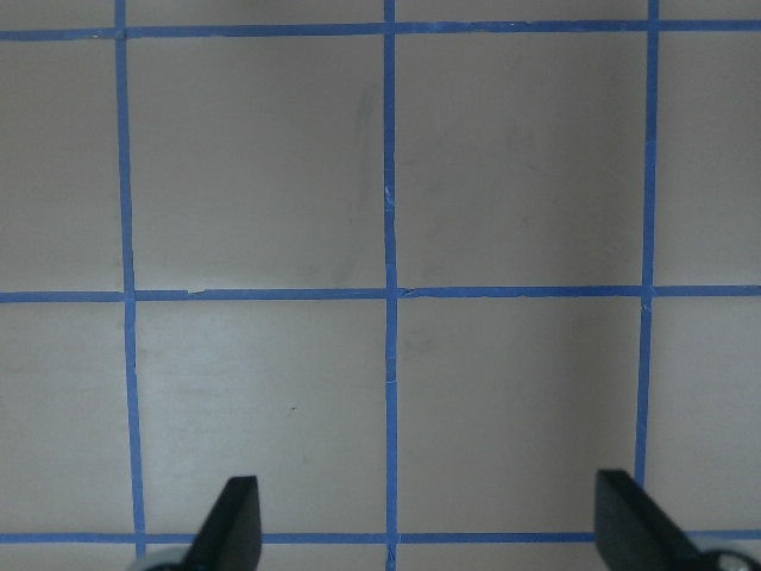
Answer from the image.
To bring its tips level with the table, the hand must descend 34.9 centimetres.
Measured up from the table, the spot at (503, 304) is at 0.0 centimetres.
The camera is 50.5 centimetres above the table.
